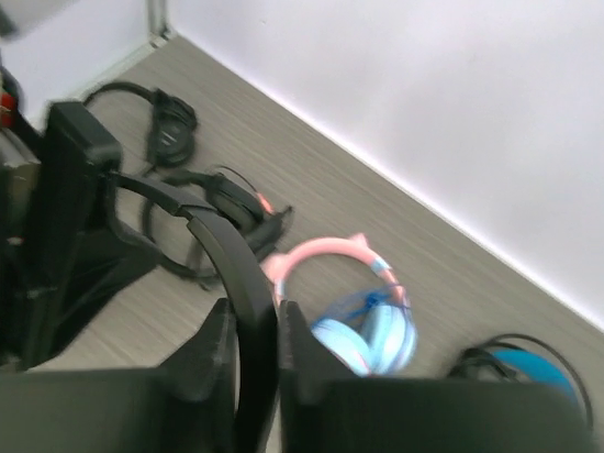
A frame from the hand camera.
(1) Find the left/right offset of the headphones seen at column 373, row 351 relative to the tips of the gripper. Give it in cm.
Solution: Right 13.1 cm
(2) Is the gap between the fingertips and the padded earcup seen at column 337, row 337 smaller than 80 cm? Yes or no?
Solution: Yes
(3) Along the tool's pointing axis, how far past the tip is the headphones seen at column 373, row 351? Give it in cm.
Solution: 16.3 cm
